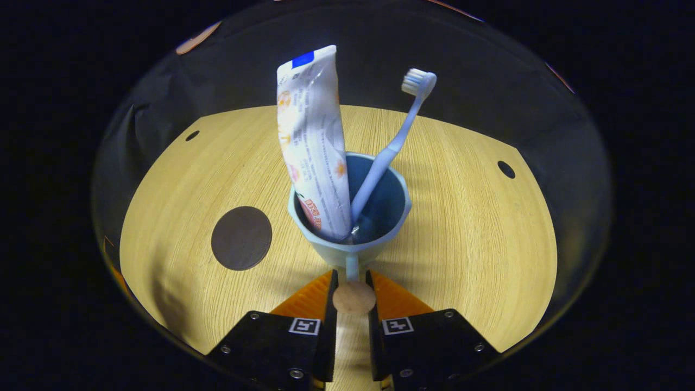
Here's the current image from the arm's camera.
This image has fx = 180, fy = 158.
In this image, the depth of the dark round coaster located at (241, 238) is roughly 20.9 centimetres.
The distance between the camera and the wooden desk located at (467, 227) comes out to 21.4 centimetres.
The depth of pixel (210, 170) exceeds that of the white toothpaste tube located at (312, 136) by 19.9 centimetres.
